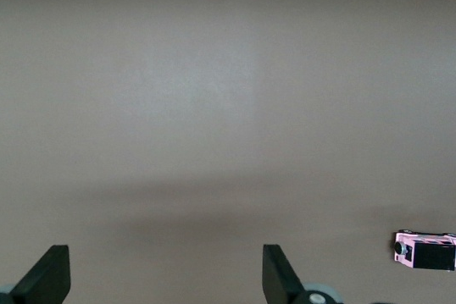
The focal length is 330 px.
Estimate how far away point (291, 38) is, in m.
0.583
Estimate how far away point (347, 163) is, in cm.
58.3
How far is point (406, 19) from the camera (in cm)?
58.5
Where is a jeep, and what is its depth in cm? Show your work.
Position in the image: (425, 251)
Edge pixels: (423, 268), (426, 233)
Apparent span = sqrt((426 - 423)**2 + (268 - 233)**2) = 35 px
Real span ~ 5.8 cm
Distance = focal length * real span / apparent span = 330 * 5.8 / 35 = 54.7 cm
